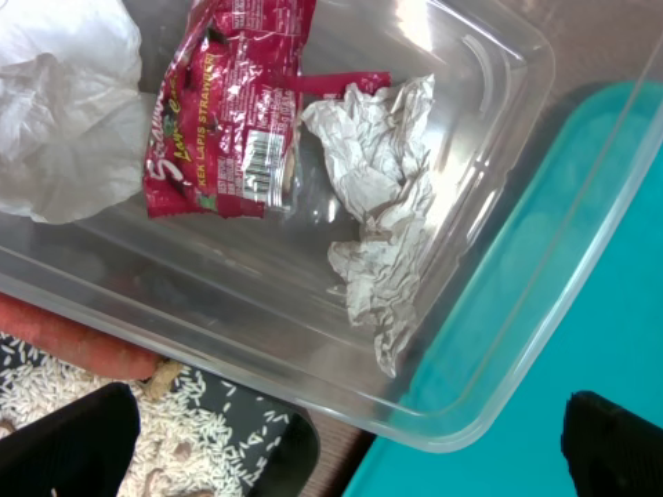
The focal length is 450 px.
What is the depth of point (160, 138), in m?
0.185
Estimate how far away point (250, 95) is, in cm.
20.1
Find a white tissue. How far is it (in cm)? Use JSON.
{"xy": [368, 129], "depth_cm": 20.9}
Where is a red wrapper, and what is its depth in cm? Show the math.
Position in the image: (232, 89)
Edge pixels: (148, 206), (309, 26)
Span in the image = √((309 − 148)² + (206 − 26)²) = 241 px
Physical span ≈ 10.4 cm
Depth = focal length × physical span ÷ span in the image = 450 × 10.4 ÷ 241 = 19.4 cm
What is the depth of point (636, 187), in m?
0.147
